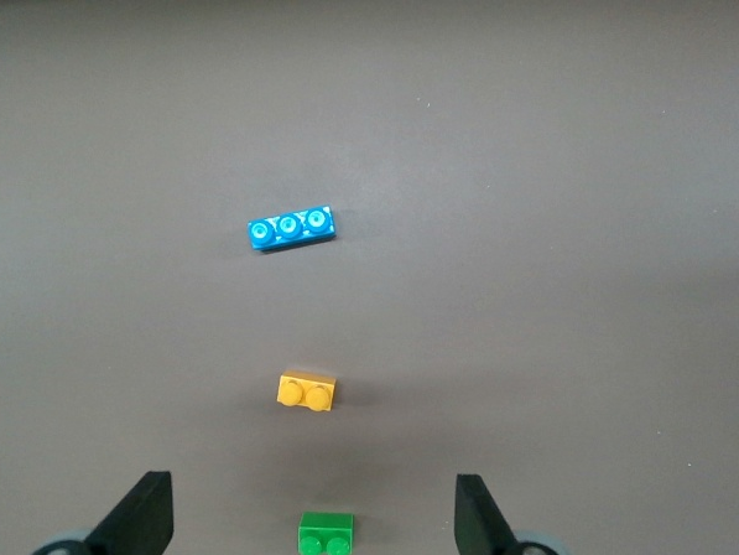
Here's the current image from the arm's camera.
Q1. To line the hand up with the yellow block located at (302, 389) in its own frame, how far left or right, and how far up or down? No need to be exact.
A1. left by 4cm; down by 7cm

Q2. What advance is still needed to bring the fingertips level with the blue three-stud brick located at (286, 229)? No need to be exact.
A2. 38cm

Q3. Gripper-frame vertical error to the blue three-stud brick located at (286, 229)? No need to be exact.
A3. up by 11cm

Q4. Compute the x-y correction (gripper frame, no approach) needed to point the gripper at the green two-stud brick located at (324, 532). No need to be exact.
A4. left by 2cm; down by 24cm

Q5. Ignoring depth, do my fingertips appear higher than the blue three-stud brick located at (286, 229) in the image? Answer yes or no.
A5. no

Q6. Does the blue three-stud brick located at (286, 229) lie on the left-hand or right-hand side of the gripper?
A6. left

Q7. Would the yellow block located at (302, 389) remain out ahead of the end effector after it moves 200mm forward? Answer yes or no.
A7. yes

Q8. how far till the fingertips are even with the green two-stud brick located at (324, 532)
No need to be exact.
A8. 37cm

